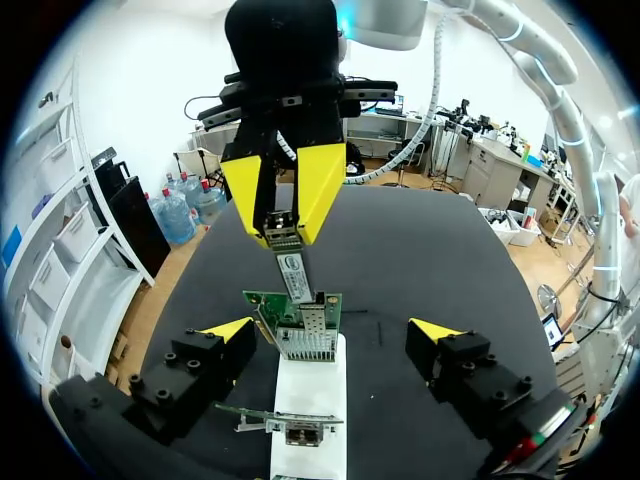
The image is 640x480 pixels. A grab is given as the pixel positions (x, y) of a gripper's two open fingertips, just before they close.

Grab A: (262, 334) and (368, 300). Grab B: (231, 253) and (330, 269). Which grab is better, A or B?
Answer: B

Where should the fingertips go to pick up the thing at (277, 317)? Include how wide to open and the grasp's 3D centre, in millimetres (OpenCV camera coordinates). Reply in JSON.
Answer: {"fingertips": [[231, 290], [346, 240]], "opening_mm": 72, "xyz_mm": [-20, 10, 112]}

